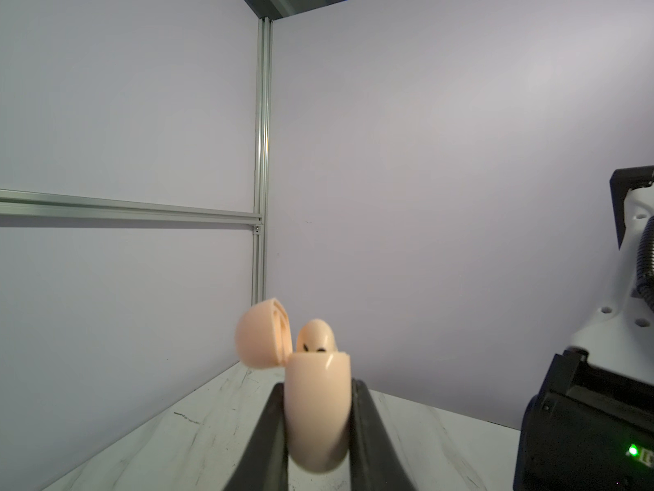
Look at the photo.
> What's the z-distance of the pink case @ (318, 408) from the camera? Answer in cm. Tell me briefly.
Looks like 7.7 centimetres.
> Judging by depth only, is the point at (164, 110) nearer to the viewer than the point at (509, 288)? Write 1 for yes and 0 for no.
1
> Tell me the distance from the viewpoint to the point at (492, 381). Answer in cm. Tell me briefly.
About 65.7 centimetres from the camera.
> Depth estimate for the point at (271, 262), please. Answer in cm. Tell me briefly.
Approximately 86.1 centimetres.
